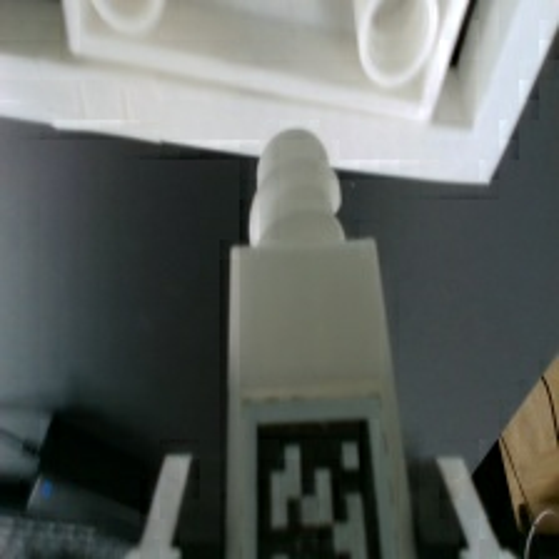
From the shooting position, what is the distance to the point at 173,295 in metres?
0.297

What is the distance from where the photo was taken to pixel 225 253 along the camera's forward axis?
0.276 metres

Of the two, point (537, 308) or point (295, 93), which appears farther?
point (537, 308)

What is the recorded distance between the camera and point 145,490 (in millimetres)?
426

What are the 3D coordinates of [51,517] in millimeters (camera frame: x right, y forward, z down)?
(-235, 400, 138)

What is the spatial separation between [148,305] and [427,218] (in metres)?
0.206

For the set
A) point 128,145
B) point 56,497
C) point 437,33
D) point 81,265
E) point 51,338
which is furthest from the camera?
point 56,497

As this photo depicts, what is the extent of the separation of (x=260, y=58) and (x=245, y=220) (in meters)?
0.090

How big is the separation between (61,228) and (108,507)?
0.202 m

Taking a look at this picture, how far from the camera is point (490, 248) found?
0.275m

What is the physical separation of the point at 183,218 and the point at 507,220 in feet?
0.706

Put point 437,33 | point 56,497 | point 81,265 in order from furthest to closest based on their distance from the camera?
1. point 56,497
2. point 81,265
3. point 437,33

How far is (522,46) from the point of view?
17.3 centimetres

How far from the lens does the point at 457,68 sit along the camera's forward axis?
0.206 m

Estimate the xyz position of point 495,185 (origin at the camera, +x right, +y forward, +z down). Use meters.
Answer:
(0.133, 0.249, -0.032)

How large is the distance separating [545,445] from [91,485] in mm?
1884

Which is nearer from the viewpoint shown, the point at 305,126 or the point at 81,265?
the point at 305,126

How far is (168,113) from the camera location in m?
0.187

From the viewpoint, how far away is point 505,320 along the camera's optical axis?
1.028ft

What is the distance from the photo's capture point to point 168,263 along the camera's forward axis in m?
0.281

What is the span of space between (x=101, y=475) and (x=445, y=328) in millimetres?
334

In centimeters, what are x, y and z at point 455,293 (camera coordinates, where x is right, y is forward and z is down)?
(12.9, 29.8, 0.8)

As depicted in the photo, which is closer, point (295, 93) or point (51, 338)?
point (295, 93)
